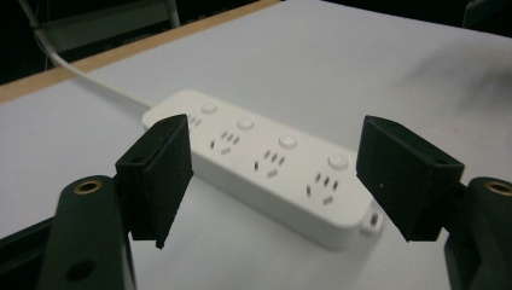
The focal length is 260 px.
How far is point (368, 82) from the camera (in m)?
0.338
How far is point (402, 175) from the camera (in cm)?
8.4
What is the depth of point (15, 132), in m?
0.274
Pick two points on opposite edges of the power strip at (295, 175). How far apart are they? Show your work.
Real span ≈ 21.5 cm
Opposite edges: (161, 104), (382, 222)
Apparent span = √((382 - 161)² + (222 - 104)²) = 251 px
